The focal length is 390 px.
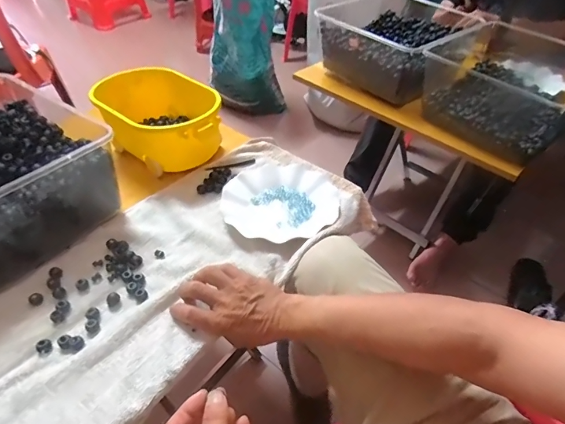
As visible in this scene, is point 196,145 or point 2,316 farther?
point 196,145

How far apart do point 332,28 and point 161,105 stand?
434mm

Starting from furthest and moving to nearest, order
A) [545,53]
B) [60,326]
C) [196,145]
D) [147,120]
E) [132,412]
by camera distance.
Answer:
[545,53] → [147,120] → [196,145] → [60,326] → [132,412]

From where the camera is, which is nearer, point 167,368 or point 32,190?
point 167,368

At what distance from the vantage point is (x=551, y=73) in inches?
38.92

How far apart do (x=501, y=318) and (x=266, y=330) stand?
263 mm

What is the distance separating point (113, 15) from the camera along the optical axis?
2386mm

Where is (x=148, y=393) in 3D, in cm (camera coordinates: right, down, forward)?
(-14.6, 19.9, 42.6)

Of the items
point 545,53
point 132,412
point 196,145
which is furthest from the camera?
point 545,53

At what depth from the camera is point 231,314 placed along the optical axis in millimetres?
469

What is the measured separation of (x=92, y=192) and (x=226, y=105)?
4.161ft

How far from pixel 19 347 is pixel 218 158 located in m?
0.437

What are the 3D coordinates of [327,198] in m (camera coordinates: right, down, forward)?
(0.074, -0.022, 0.631)

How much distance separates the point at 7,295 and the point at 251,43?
127.0 cm

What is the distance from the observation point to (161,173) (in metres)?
0.702

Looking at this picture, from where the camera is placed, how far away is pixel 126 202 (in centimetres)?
68.0

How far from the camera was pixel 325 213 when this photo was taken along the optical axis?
607 millimetres

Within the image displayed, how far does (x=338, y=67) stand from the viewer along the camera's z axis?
0.961m

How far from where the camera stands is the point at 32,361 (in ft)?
1.497

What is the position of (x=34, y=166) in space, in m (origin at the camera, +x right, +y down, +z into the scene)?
(-0.362, -0.064, 0.607)

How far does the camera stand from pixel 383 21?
1001 mm

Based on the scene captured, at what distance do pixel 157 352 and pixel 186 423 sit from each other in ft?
0.412
